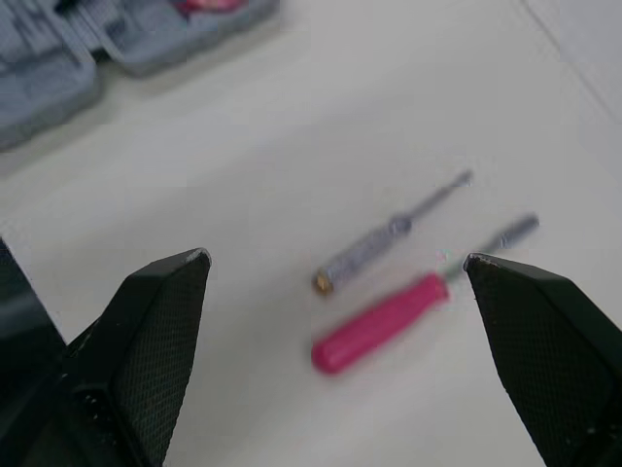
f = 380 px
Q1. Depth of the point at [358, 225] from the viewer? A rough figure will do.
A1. Roughly 24 cm.

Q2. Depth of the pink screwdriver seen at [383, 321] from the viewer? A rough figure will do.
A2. Roughly 21 cm.

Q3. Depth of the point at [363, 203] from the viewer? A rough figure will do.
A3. Roughly 24 cm.

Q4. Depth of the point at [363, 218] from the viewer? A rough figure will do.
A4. Roughly 24 cm.

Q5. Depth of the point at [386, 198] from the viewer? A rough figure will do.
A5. Roughly 24 cm.

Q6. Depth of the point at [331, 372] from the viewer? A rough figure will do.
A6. Roughly 21 cm.

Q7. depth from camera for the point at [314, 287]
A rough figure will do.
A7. 22 cm from the camera.

